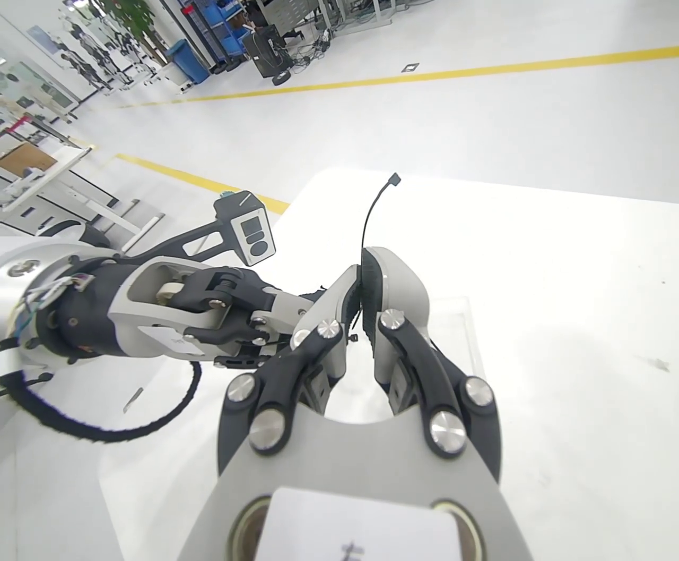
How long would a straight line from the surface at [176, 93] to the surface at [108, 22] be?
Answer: The real-world distance between the surface at [176, 93] and the surface at [108, 22] is approximately 1.27 metres.
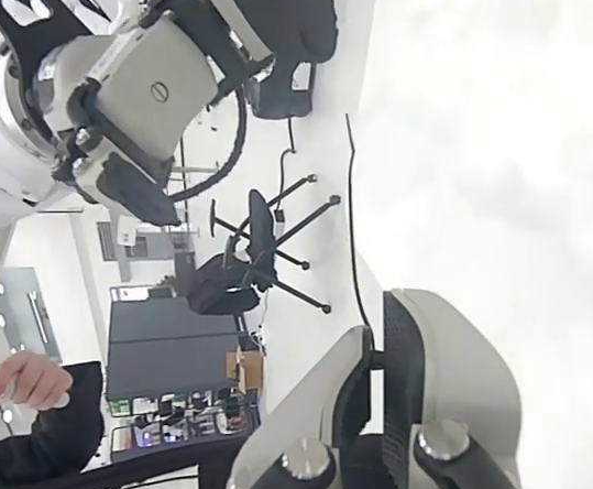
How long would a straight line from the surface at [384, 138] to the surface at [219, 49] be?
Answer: The real-world distance between the surface at [384, 138] and the surface at [219, 49] is approximately 0.24 metres.
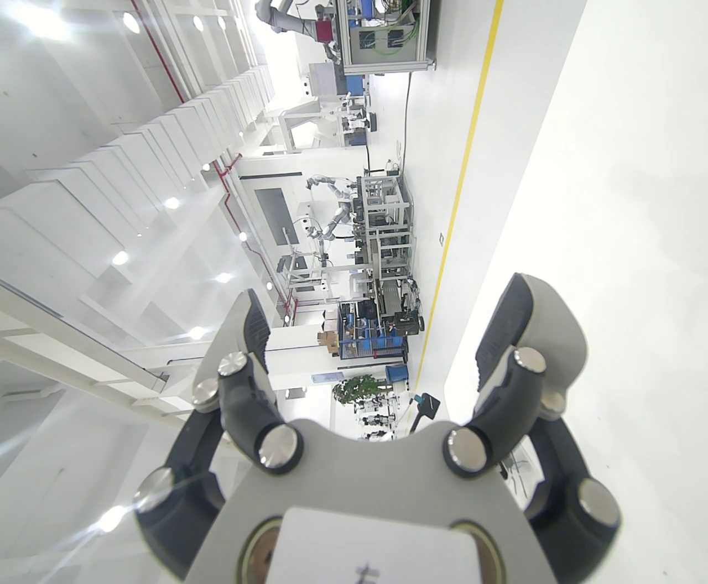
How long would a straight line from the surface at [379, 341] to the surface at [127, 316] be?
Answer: The real-world distance between the surface at [379, 341] and the surface at [127, 316] is approximately 4.35 metres.
